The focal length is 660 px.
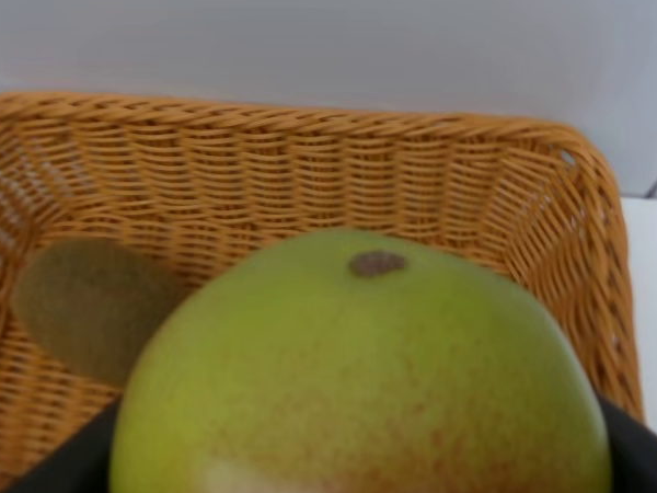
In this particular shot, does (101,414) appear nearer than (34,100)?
Yes

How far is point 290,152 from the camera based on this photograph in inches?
12.13

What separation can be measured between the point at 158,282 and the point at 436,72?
0.151 m

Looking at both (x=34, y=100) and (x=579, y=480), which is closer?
(x=579, y=480)

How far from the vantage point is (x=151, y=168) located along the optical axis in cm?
32.4

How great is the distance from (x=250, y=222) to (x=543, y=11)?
16.8 cm

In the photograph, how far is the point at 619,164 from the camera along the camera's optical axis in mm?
326

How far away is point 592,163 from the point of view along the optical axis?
28.0 centimetres

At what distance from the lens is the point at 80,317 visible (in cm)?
26.6

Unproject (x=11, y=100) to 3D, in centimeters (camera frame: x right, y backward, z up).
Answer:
(-14.8, -31.4, 6.8)

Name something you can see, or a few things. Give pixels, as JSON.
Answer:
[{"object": "green-red pear", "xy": [356, 393]}]

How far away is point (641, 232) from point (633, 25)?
0.414 ft

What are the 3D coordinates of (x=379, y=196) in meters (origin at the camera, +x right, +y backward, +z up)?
(0.025, -0.319, 0.024)

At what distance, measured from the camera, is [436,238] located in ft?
1.101

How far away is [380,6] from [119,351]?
0.566ft

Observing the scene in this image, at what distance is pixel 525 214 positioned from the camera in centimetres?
31.1

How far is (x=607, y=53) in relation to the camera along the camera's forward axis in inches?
10.63

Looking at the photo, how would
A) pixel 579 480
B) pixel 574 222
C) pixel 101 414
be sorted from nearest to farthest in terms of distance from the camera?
pixel 579 480
pixel 101 414
pixel 574 222
